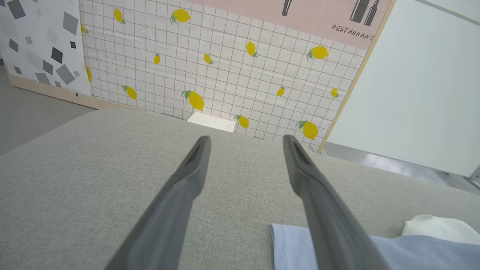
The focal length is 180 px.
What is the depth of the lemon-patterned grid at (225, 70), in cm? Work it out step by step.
True size ~ 123.1 cm
Opposite edges: (83, 36), (343, 99)
Size in the image = sqrt((343 - 83)**2 + (99 - 36)**2) = 268 px
Distance = focal length * true size / size in the image = 180 * 123.1 / 268 = 82.7 cm
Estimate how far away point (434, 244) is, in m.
0.204
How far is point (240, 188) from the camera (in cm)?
26.5
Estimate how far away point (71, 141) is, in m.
0.287
